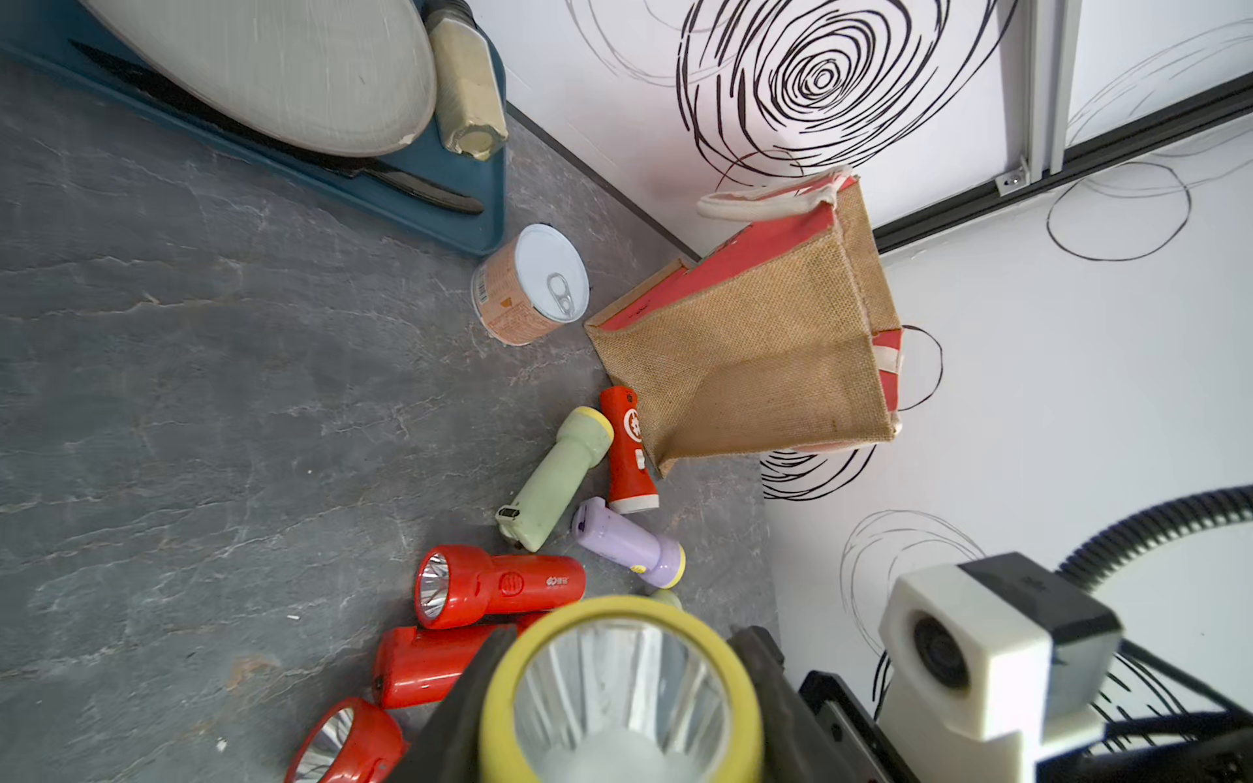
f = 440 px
Looking at this picture, how long is the tin at pixel 532,284? Tell me briefly. around 3.8 in
What's farther from the viewpoint: the blue tray at pixel 492,177 or the tin at pixel 532,284? Tell me briefly. Probably the blue tray.
Depth reading at the orange-red flashlight at pixel 632,447? Tell me briefly. 16.5 in.
Estimate the distance from the camera to the pale green flashlight at pixel 560,474. Tell me briefly. Around 13.7 in.
Q: distance between the orange-red flashlight at pixel 632,447 and the tin at pixel 532,284? Tell me briefly. About 6.8 in, straight-line.
